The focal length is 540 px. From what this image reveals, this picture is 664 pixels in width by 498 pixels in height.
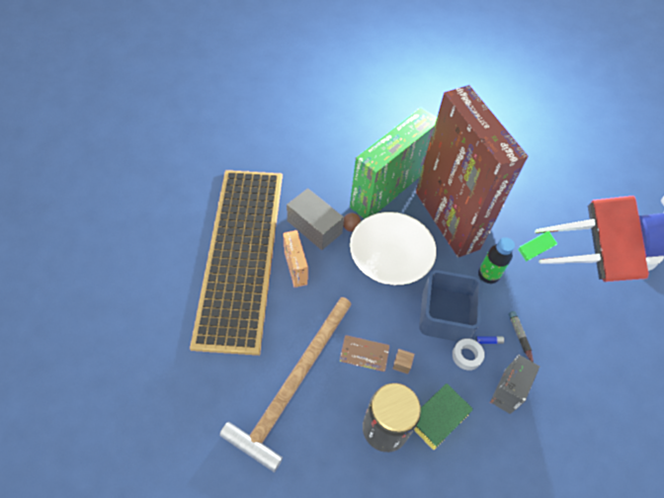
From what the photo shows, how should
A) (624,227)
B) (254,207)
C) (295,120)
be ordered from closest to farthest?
1. (624,227)
2. (254,207)
3. (295,120)

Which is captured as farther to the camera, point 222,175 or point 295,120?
point 295,120

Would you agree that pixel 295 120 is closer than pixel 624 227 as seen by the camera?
No

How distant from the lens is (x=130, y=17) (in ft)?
5.048

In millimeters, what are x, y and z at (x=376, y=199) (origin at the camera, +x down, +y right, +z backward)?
(-105, 94, -1146)

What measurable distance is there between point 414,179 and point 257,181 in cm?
35.6

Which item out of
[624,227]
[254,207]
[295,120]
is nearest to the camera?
[624,227]

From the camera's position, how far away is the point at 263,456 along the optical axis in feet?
2.926

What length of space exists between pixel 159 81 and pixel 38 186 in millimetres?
415

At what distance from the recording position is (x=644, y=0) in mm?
1680

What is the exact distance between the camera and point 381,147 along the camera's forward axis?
3.565ft

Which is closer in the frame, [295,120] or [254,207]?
[254,207]

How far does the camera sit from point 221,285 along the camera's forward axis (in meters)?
1.069

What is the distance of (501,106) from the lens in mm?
1404

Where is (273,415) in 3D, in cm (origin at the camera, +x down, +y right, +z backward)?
(28.6, -10.1, -93.0)

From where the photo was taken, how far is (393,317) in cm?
106.9

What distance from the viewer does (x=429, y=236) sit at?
1.119 meters

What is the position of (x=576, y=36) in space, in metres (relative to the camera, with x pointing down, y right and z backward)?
(-0.604, 0.692, -1.573)

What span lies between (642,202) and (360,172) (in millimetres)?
665

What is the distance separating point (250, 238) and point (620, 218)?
2.239ft

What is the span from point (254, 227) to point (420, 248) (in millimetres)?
350

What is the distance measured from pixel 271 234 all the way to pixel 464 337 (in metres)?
0.439

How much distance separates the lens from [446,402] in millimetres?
954
